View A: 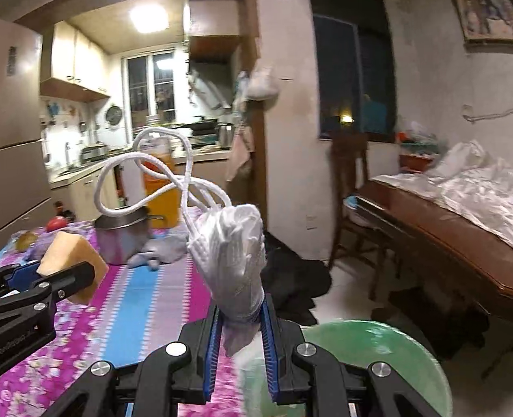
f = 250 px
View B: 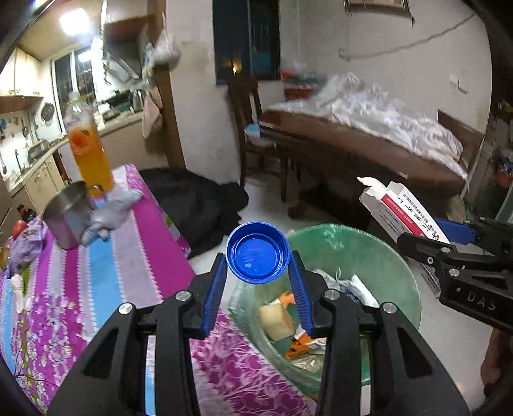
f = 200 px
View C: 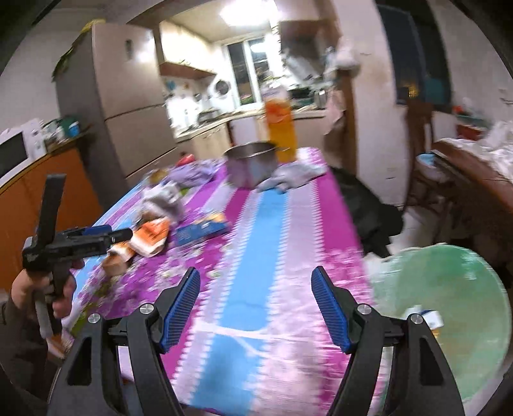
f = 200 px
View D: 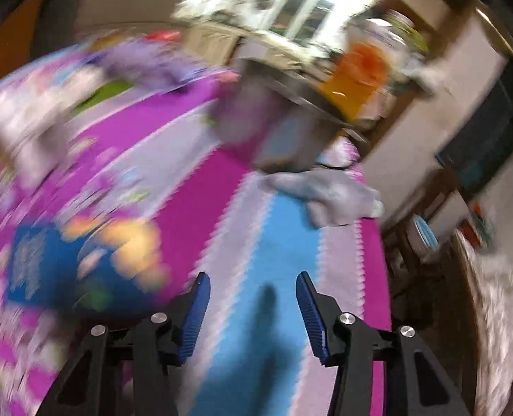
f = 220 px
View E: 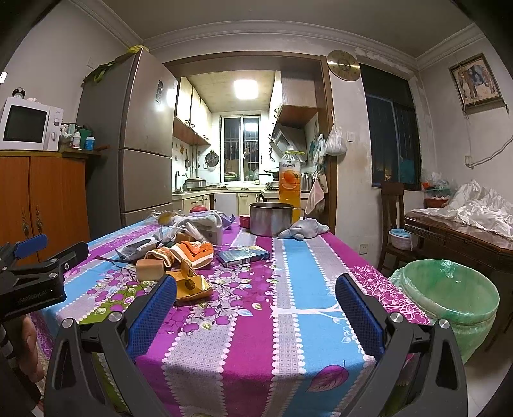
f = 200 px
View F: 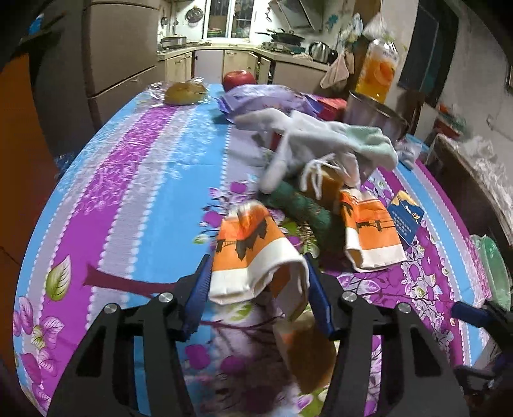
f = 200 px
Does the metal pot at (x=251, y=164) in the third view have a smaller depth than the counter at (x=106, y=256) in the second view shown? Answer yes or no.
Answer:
No
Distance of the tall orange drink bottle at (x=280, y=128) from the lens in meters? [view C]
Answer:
Roughly 0.53 meters
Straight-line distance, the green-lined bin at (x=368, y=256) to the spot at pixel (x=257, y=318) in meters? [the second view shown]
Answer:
Roughly 0.22 meters
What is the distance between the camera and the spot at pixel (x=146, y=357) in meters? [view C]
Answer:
Roughly 0.05 meters
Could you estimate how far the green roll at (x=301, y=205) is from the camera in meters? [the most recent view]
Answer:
Roughly 0.18 meters
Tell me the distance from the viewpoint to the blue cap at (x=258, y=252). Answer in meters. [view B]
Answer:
Roughly 0.13 meters
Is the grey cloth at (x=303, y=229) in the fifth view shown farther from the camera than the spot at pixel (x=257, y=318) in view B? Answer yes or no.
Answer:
Yes
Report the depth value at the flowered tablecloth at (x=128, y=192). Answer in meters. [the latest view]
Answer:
Roughly 0.19 meters
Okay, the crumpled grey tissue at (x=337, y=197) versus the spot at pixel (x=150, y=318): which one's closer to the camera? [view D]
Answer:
The spot at pixel (x=150, y=318)
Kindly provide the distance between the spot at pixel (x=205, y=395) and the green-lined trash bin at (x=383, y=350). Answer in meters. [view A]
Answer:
Roughly 0.33 meters
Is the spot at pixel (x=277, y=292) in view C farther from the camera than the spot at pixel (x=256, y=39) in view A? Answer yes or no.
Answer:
No
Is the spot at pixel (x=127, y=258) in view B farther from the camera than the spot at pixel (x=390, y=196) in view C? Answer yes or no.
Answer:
No
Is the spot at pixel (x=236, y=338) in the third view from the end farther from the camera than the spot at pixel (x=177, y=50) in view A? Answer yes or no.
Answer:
No
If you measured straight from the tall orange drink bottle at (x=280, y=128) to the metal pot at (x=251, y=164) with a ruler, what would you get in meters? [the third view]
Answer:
Roughly 0.18 meters
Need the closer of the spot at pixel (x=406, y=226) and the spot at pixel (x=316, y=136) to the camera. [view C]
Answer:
The spot at pixel (x=406, y=226)
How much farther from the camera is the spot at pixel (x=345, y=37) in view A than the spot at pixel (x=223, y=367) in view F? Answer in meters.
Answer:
1.35 meters
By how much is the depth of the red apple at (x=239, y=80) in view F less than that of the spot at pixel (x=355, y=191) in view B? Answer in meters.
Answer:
0.70 meters
